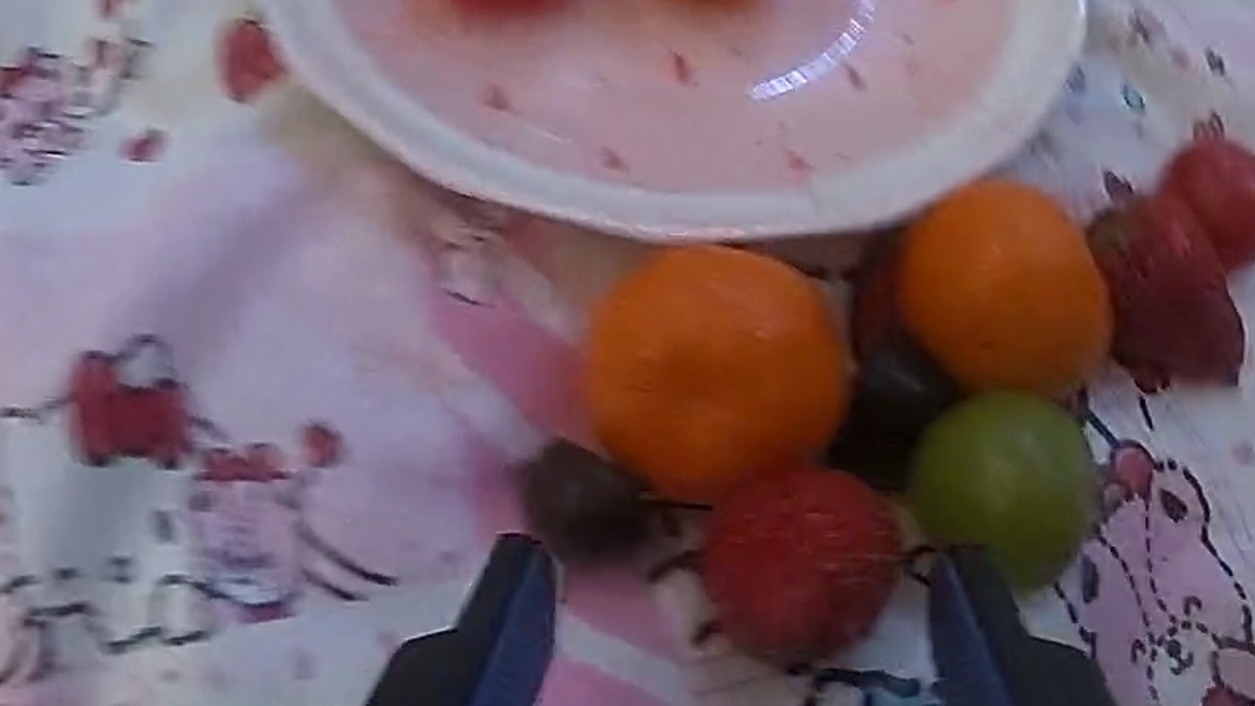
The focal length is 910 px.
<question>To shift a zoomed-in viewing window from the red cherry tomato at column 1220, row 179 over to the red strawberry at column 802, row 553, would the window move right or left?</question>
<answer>left</answer>
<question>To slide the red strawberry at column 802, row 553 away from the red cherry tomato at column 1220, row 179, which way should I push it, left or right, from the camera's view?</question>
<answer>left</answer>
